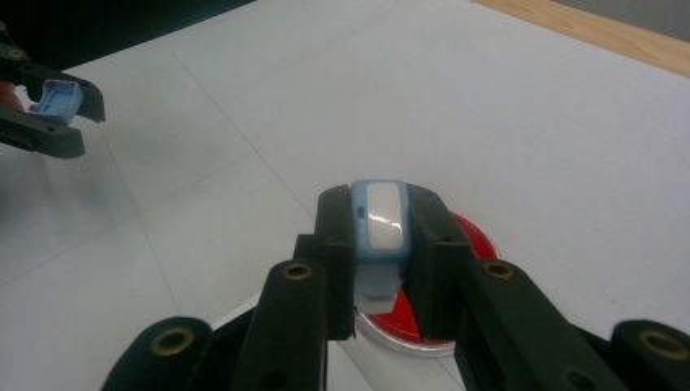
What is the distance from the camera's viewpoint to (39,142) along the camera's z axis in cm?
18.0

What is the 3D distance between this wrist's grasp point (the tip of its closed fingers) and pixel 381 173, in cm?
13.1

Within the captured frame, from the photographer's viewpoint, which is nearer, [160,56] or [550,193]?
[550,193]

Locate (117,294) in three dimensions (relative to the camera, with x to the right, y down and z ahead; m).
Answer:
(-0.130, 0.056, 0.202)

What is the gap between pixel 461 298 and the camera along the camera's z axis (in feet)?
0.248

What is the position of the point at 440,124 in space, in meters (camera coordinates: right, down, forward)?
(0.073, -0.054, 0.265)

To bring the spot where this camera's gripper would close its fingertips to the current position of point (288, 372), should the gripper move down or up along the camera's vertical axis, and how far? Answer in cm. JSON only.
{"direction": "down", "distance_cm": 1.6}

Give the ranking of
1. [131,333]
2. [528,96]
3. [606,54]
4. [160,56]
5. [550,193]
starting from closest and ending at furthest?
[131,333]
[550,193]
[528,96]
[606,54]
[160,56]

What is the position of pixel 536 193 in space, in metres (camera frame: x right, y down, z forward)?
(0.119, -0.002, 0.218)

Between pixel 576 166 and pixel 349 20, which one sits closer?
pixel 576 166

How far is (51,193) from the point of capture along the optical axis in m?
0.258

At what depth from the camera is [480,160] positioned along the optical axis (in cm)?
23.9

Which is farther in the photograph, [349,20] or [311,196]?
[349,20]

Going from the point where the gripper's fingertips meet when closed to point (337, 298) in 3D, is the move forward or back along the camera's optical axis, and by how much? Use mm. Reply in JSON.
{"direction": "back", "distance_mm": 34}

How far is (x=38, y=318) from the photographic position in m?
0.197

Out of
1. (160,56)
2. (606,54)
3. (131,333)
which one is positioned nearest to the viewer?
(131,333)

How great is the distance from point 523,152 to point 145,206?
262 millimetres

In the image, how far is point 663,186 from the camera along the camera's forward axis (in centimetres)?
21.1

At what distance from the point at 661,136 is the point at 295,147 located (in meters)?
0.252

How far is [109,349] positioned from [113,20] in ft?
1.343

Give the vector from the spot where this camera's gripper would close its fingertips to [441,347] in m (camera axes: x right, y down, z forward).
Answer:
(0.035, 0.060, 0.046)

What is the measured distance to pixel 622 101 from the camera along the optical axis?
0.261 meters

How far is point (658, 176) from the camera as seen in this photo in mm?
216

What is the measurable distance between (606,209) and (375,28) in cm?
27.1

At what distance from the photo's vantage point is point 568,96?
0.271 meters

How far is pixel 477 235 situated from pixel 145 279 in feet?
0.623

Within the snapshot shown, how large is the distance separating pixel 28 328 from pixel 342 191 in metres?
0.210
